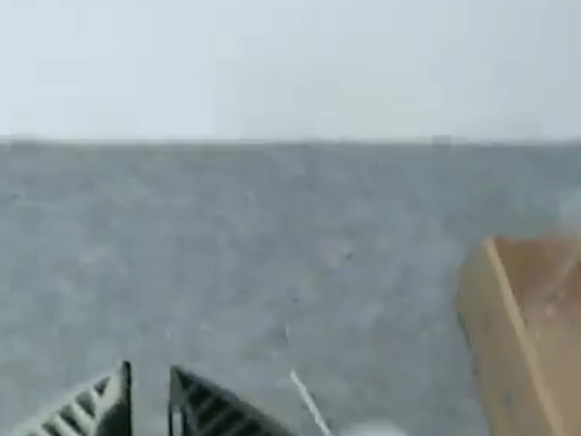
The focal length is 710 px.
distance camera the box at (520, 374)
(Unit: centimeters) It's 37.2 centimeters away.
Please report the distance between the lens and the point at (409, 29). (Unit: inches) It's about 20.4 inches away.
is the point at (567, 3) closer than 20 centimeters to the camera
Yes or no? No
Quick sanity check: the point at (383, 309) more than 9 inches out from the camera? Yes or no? Yes
